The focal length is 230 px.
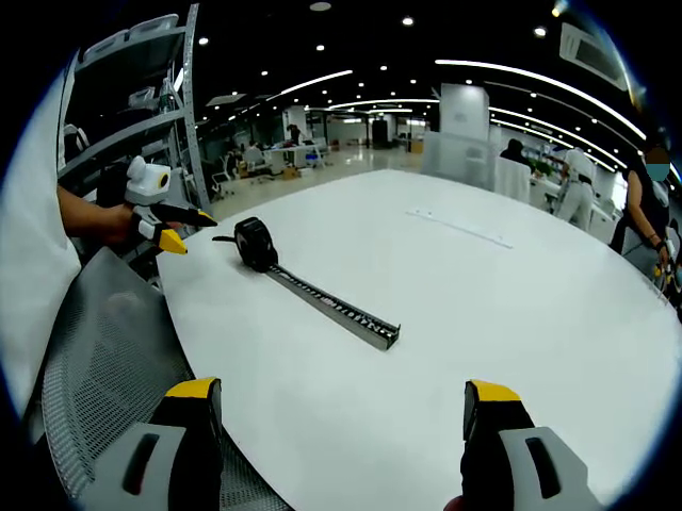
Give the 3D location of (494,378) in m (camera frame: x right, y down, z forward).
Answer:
(0.159, 0.114, 0.179)

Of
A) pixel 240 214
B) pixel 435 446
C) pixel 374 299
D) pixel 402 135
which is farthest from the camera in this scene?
pixel 402 135

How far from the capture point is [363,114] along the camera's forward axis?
492.5cm

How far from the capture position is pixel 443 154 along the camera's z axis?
1.096m

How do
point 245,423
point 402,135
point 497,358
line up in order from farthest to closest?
point 402,135, point 497,358, point 245,423

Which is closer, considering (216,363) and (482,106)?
(216,363)

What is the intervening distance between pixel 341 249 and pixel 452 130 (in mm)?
4546

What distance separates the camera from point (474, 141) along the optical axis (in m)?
0.961

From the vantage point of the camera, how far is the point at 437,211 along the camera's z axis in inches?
20.90

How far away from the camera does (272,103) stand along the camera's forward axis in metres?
4.667

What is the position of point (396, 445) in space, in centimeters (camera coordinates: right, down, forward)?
(4.4, 14.7, 14.4)

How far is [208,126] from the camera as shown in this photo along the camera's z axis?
13.708 feet

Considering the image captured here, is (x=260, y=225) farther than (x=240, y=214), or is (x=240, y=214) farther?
(x=240, y=214)

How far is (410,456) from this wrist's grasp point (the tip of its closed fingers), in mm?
106

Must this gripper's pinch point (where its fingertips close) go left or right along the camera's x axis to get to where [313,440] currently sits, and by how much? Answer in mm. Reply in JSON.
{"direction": "left", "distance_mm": 30}

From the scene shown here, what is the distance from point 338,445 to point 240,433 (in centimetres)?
9.0

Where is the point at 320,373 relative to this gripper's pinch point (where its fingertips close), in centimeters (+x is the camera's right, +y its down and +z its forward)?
(-2.8, 4.2, 8.4)

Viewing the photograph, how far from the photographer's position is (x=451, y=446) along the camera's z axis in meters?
0.133

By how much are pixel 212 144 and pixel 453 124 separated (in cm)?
559.6

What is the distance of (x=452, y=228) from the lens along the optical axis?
452 millimetres

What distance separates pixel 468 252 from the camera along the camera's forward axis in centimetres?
37.2

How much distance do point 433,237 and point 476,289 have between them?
15.7 cm

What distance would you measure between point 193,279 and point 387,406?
396mm

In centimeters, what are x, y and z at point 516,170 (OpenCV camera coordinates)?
(119.1, -68.8, 111.5)

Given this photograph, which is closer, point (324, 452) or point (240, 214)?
point (324, 452)

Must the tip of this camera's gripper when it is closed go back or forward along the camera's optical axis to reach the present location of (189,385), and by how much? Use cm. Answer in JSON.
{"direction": "back", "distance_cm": 4.1}

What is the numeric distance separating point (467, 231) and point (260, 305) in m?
0.434
